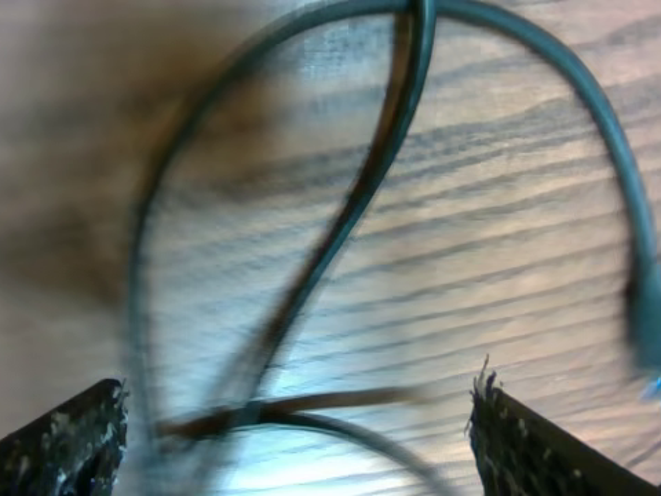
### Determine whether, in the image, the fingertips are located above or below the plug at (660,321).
below

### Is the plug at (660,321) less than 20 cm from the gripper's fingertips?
yes

